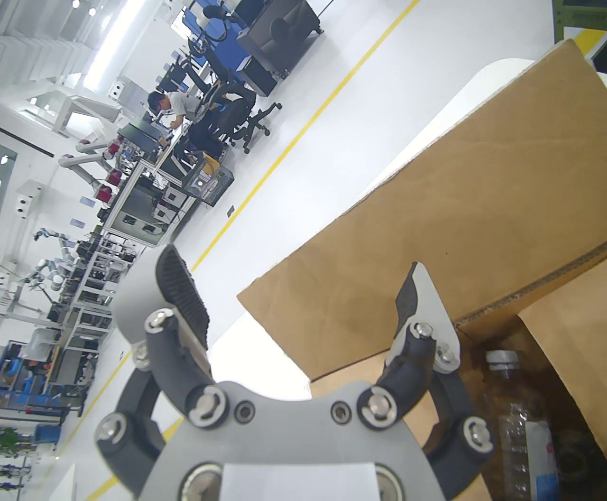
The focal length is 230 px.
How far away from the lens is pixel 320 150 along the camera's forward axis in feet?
5.75

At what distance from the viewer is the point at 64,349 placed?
12.114 feet

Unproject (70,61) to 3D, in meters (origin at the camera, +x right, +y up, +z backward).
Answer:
(-4.695, 3.977, -4.112)

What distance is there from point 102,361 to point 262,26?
551.3 cm

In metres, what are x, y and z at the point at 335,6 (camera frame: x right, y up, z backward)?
(0.539, 3.366, -2.851)

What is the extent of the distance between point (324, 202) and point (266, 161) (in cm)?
110.8

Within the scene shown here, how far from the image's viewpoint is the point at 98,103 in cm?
455.4

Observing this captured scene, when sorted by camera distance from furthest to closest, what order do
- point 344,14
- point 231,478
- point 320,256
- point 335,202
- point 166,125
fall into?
point 166,125, point 344,14, point 335,202, point 320,256, point 231,478

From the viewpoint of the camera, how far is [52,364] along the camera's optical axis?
139.63 inches

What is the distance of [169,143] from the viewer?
8.587ft

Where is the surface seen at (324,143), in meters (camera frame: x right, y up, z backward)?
(0.225, 0.858, -1.765)

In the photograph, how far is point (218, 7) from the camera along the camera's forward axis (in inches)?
94.58

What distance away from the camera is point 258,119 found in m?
2.63

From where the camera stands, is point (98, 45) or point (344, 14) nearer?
point (344, 14)

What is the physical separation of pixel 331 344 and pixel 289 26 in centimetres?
370.2

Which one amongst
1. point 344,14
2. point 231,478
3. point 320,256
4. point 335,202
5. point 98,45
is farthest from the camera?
point 98,45

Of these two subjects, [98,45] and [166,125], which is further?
[98,45]

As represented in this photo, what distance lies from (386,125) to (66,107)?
260.94 inches

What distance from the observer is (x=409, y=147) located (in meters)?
0.46

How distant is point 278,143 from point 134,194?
2239 mm

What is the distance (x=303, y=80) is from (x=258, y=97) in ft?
3.70

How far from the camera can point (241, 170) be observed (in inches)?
104.38

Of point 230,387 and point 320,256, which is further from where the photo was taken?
point 320,256
